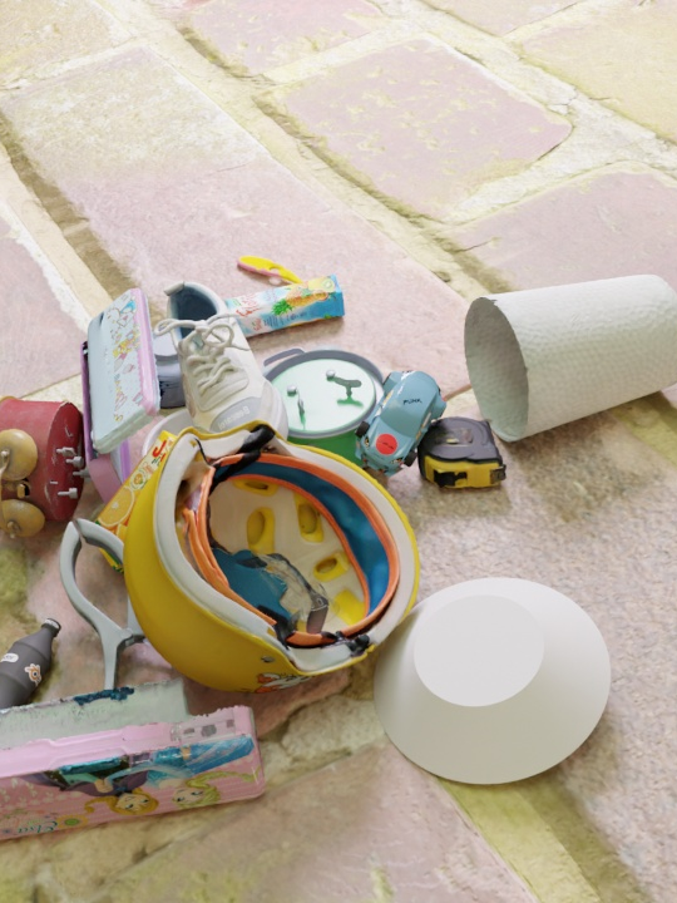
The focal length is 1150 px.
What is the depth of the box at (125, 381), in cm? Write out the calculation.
Opposite edges: (139, 288), (105, 500)
Physical size parallel to the image plane ≈ 20.3 cm
Size in the image = √((139 - 105)² + (500 - 288)²) = 215 px
Distance from the camera = focal length × physical size / size in the image = 1150 × 20.3 / 215 = 108.6 cm
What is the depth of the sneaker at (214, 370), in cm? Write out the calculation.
Opposite edges: (168, 289), (283, 438)
Physical size parallel to the image plane ≈ 17.2 cm
Size in the image = √((283 - 168)² + (438 - 289)²) = 188 px
Distance from the camera = focal length × physical size / size in the image = 1150 × 17.2 / 188 = 105.2 cm
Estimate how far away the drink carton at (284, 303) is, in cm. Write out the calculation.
Opposite edges: (229, 309), (340, 285)
Physical size parallel to the image plane ≈ 12.1 cm
Size in the image = √((340 - 229)² + (309 - 285)²) = 114 px
Distance from the camera = focal length × physical size / size in the image = 1150 × 12.1 / 114 = 122.1 cm
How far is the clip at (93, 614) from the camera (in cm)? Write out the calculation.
Opposite edges: (75, 518), (113, 688)
Physical size parallel to the image plane ≈ 14.3 cm
Size in the image = √((113 - 75)² + (688 - 518)²) = 174 px
Distance from the camera = focal length × physical size / size in the image = 1150 × 14.3 / 174 = 94.5 cm
